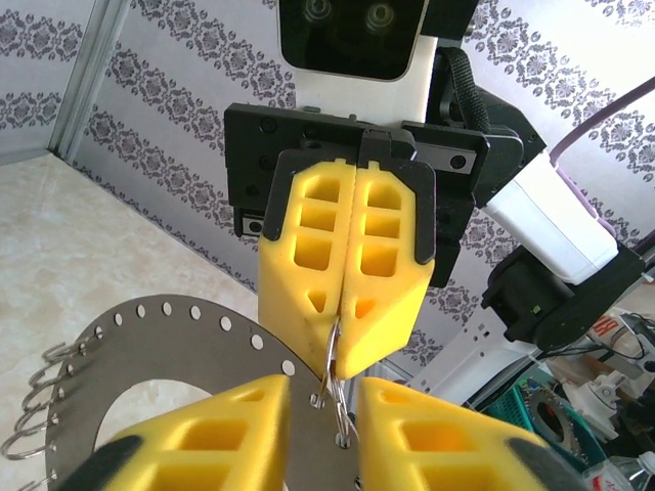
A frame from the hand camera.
Of the point at [489, 313] and the point at [624, 73], which sits deeper in the scene?
point at [624, 73]

Of the point at [252, 53] and the point at [565, 216], which sits deeper in the scene?
point at [252, 53]

Of the point at [511, 332] and the point at [108, 82], which sits deeper in the scene?
point at [108, 82]

What's the camera's distance to the point at [317, 204]? [centimetres] Roughly is fine. Digits only.
12

Roughly how far is the point at [511, 332] from the point at [252, 53] in the actual scene? [centimetres] Roughly is fine. Digits only.
61

What is the Euclidean distance between the point at [565, 216] and the point at [108, 82]? [centimetres] Roughly is fine. Digits only.
81

